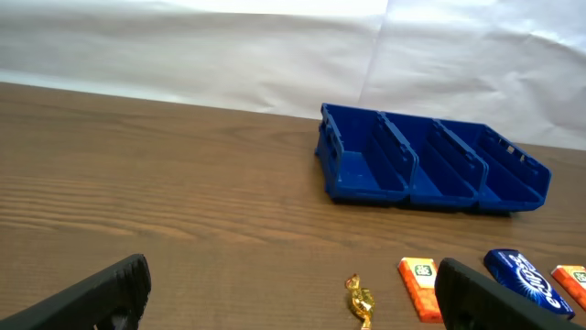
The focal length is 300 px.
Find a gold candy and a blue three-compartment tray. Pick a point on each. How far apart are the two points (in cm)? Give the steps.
Gold candy: at (361, 297), depth ≈ 27.3 cm
Blue three-compartment tray: at (399, 159), depth ≈ 40.1 cm
Difference in the image plane ≈ 15.5 cm
Depth difference = 40.1 - 27.3 = 12.8 cm
Total distance = sqrt(difference in the image plane^2 + depth difference^2) = sqrt(15.5^2 + 12.8^2) = 20.1 cm
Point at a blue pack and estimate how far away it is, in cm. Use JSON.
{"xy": [514, 271], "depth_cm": 30.7}
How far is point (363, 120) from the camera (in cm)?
49.3
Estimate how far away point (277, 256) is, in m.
0.308
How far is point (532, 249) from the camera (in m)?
0.377
